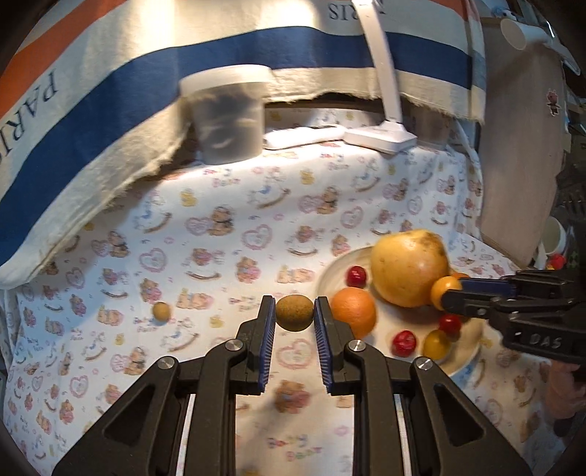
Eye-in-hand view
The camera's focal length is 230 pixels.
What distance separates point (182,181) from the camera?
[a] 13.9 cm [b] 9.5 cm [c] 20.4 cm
c

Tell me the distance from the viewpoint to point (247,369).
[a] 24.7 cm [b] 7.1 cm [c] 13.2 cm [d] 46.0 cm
b

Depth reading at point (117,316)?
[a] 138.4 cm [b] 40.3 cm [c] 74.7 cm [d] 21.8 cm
d

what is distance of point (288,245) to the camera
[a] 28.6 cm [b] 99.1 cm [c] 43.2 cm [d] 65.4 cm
a

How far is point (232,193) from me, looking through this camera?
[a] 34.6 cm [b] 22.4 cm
b

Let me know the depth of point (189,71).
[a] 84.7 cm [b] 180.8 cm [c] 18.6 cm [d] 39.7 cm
c

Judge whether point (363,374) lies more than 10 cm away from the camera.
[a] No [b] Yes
a

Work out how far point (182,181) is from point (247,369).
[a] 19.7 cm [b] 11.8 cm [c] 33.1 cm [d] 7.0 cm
a

